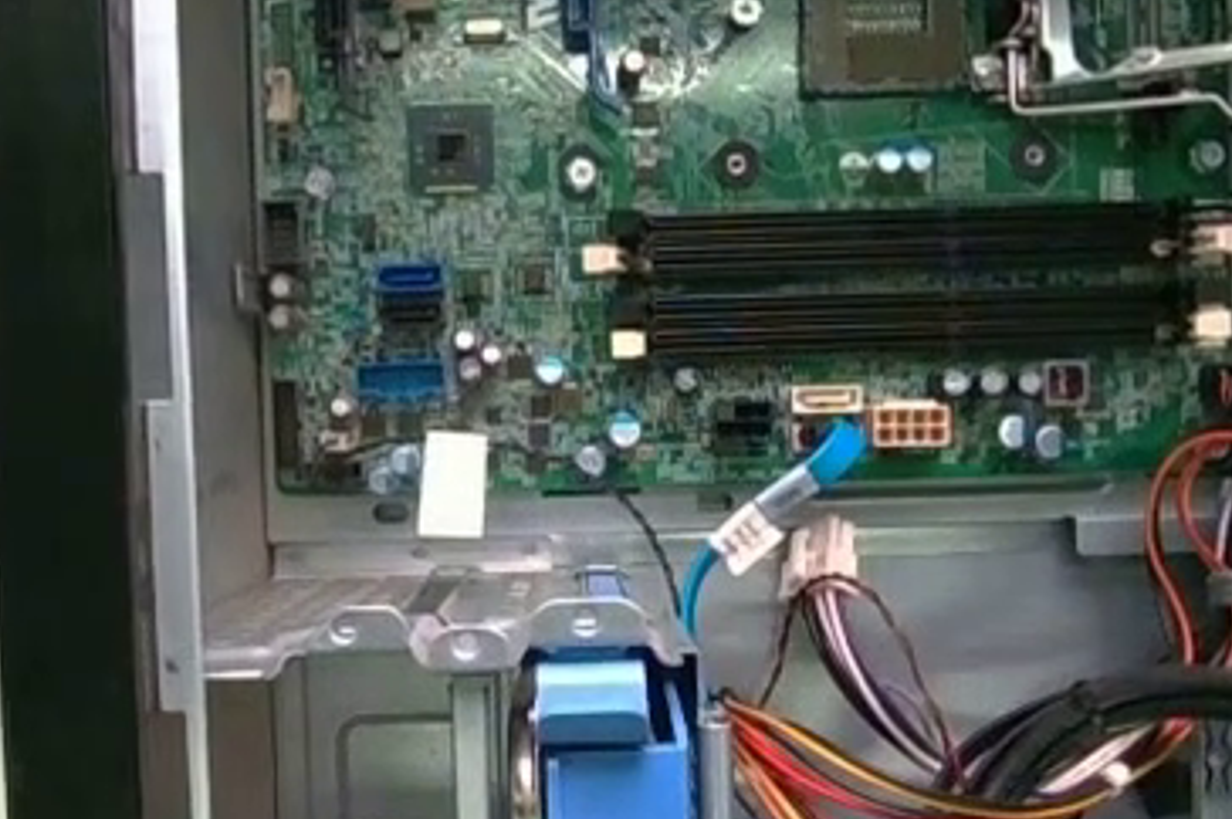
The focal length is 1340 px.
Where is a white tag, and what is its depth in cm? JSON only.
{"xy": [746, 529], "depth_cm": 29.3}
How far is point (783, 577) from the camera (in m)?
0.35
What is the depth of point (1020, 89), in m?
0.33
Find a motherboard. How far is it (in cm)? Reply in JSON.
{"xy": [753, 86], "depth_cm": 33.8}
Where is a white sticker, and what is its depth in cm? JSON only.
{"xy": [455, 489], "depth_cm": 28.4}
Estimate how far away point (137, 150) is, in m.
0.19
